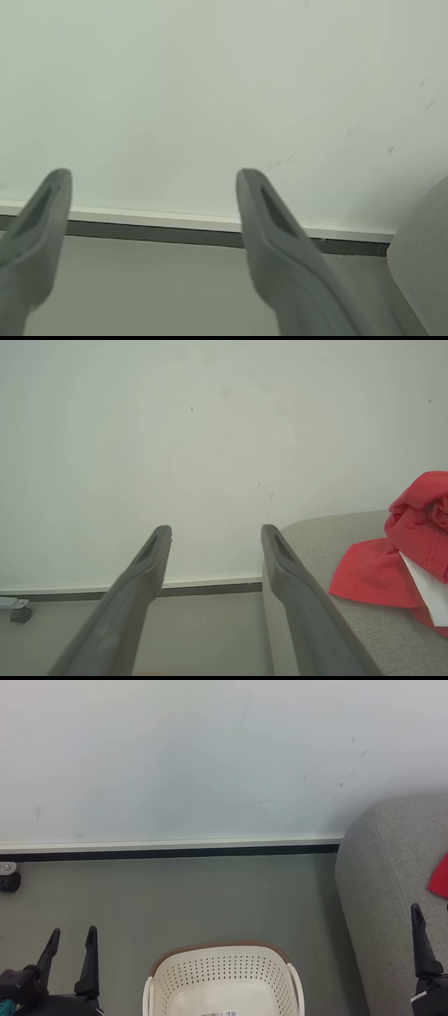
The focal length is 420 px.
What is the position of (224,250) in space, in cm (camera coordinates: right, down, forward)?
(-0.1, 15.7, 82.7)

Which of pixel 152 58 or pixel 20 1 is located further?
pixel 152 58

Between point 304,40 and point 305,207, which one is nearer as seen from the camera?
point 304,40

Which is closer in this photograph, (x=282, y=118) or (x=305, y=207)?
(x=282, y=118)

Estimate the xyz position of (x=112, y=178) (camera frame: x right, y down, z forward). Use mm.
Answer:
(-192, 19, 702)

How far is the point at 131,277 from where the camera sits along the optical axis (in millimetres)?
717

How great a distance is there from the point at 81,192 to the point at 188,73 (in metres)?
0.286

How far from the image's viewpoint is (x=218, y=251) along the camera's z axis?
81.9cm

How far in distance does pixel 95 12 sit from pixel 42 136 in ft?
0.722

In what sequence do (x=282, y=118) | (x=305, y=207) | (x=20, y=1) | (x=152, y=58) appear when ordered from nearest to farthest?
(x=20, y=1) < (x=152, y=58) < (x=282, y=118) < (x=305, y=207)

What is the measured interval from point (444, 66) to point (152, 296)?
1.939 feet

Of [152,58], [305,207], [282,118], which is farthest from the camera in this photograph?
[305,207]

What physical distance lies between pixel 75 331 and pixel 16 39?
1.435 feet

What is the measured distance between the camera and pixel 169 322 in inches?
26.36

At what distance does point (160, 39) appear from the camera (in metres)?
0.579

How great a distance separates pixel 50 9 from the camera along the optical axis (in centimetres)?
52.3

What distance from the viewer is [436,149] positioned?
79.6 centimetres

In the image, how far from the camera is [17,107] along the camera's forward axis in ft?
1.944

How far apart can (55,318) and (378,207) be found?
0.610m

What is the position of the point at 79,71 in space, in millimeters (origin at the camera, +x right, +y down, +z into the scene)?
(-211, -142, 580)

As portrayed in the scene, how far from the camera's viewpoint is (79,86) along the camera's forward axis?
0.594 metres

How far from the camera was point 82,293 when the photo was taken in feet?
2.185

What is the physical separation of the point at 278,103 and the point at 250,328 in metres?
0.363
